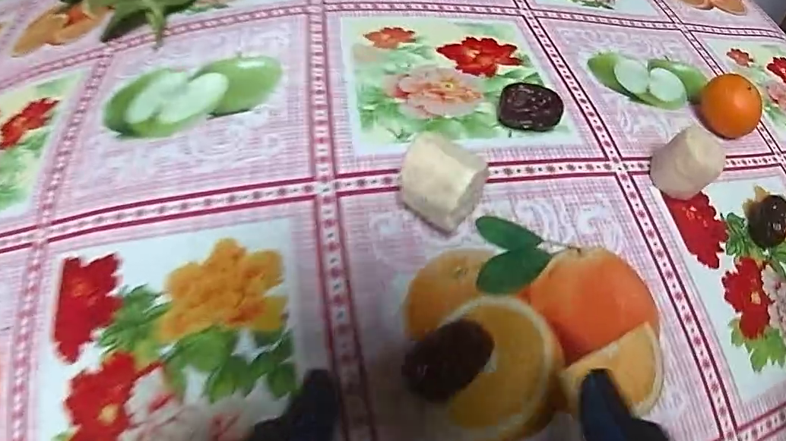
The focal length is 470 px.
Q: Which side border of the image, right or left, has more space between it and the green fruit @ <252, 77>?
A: right
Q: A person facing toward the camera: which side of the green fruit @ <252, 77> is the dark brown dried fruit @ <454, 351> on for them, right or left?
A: left
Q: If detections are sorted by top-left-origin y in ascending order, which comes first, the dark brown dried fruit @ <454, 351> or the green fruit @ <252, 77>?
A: the green fruit
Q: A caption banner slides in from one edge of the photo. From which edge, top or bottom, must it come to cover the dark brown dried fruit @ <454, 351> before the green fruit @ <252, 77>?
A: bottom
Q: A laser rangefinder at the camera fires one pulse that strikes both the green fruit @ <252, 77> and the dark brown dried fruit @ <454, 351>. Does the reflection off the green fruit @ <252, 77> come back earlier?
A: no
